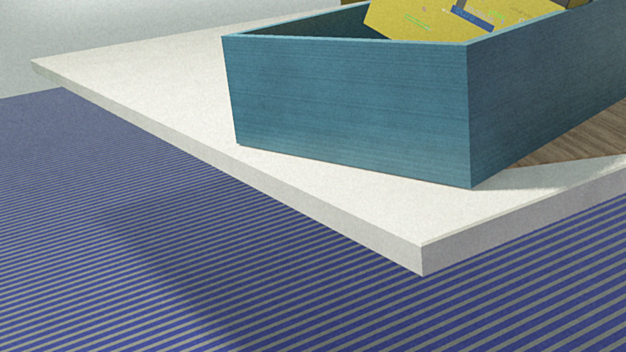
Estimate the distance from the camera to pixel <242, 24>.
185.2 centimetres
Which sits further from the lens, pixel <474, 154> or pixel <586, 121>?
Pixel <586, 121>
Checking: how far is pixel <283, 108> from my camera right now?
73.3 centimetres
Estimate depth: pixel <339, 125>.
68.5 centimetres
